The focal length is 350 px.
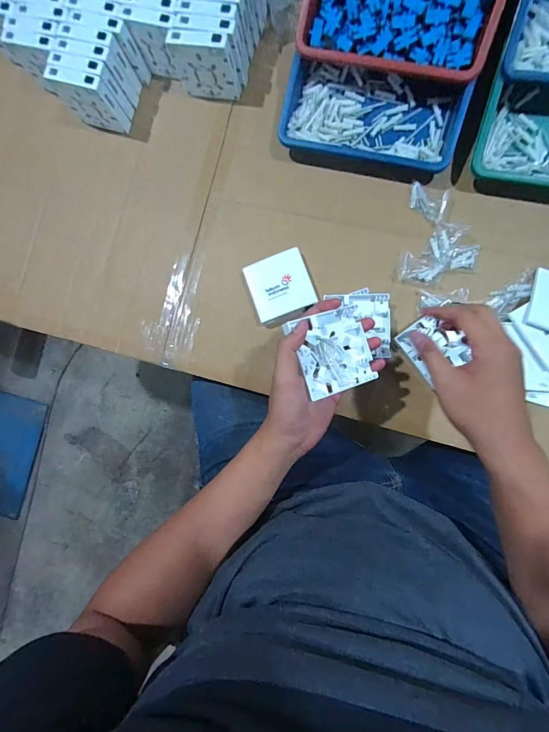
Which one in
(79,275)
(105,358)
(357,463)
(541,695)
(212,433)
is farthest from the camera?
(105,358)

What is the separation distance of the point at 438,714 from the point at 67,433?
144.1 centimetres

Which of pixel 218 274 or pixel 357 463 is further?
pixel 218 274

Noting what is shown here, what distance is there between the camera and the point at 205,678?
0.209 metres

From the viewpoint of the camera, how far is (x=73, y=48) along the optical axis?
1.625 ft

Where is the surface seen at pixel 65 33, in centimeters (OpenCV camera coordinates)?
(-29.6, -47.0, 49.6)

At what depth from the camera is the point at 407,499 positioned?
0.347 metres

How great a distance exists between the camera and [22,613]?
4.313 ft

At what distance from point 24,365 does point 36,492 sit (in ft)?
1.627

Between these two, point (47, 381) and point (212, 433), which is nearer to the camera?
point (212, 433)

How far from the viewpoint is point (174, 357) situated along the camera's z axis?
1.736 ft

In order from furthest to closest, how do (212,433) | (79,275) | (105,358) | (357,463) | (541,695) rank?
(105,358) > (79,275) > (212,433) > (357,463) > (541,695)

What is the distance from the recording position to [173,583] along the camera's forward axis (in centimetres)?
34.6

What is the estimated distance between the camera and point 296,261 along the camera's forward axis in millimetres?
493

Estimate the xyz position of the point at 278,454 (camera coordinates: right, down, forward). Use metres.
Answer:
(0.004, 0.090, 0.358)

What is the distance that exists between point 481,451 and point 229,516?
9.65 inches

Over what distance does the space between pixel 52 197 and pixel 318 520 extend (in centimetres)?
63.3

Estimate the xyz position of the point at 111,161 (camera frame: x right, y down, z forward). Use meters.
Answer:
(-0.267, -0.335, 0.574)

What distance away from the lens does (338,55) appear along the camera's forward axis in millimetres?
460

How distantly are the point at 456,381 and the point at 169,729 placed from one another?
12.49 inches

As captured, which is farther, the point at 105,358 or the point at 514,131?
the point at 105,358

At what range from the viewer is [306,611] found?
0.899ft

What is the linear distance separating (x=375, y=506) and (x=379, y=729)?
169mm
